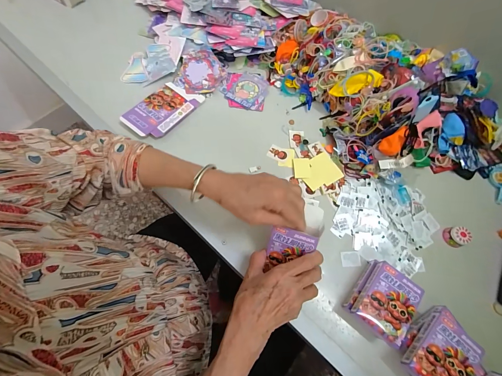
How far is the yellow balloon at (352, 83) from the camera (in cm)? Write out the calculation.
Edges: (328, 92), (382, 75)
Actual size ≈ 10.7 cm
Apparent size = √((382 − 328)² + (92 − 75)²) = 57 px
Focal length ≈ 250 px
Depth = focal length × actual size ÷ apparent size = 250 × 10.7 ÷ 57 = 46.9 cm
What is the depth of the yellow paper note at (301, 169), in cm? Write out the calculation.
Edges: (301, 158), (301, 178)
Actual size ≈ 3.9 cm
Apparent size = 178 − 158 = 20 px
Depth = focal length × actual size ÷ apparent size = 250 × 3.9 ÷ 20 = 48.8 cm
